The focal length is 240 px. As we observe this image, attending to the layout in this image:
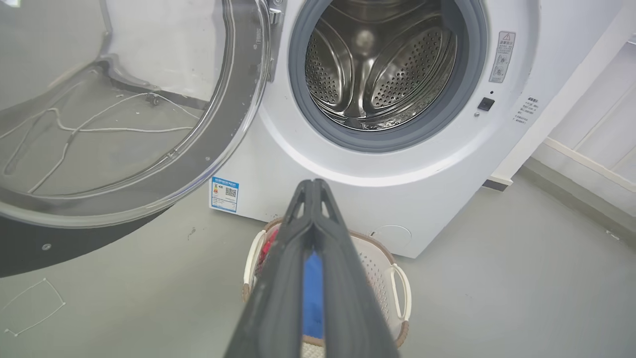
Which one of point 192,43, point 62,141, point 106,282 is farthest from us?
point 106,282

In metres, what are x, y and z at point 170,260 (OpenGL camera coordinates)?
(-0.342, -0.210, -0.566)

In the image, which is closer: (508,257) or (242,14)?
(242,14)

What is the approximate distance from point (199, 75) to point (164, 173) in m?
0.133

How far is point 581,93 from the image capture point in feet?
3.073

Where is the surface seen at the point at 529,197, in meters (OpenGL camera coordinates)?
(1.156, -0.140, -1.281)

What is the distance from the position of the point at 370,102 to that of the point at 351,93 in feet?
0.248

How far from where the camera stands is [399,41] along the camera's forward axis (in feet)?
2.414

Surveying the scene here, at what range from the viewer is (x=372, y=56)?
0.769m

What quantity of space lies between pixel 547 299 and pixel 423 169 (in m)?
0.690

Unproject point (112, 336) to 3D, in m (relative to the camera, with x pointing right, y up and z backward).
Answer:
(-0.374, -0.303, -0.424)

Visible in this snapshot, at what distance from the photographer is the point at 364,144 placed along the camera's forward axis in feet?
1.724

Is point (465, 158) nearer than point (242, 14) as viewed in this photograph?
No

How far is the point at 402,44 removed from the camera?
0.736m

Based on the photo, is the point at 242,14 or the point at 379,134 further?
the point at 379,134

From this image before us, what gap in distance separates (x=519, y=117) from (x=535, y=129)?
2.810ft

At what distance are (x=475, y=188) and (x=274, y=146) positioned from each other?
0.456 m

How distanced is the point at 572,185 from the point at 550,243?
74.6 cm

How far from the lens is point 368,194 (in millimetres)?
579

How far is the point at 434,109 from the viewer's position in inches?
19.22

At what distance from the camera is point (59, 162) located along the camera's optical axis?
0.218 m

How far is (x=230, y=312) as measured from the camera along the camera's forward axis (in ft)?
1.669

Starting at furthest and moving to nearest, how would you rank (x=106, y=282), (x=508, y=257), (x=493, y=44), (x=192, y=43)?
(x=508, y=257)
(x=106, y=282)
(x=493, y=44)
(x=192, y=43)
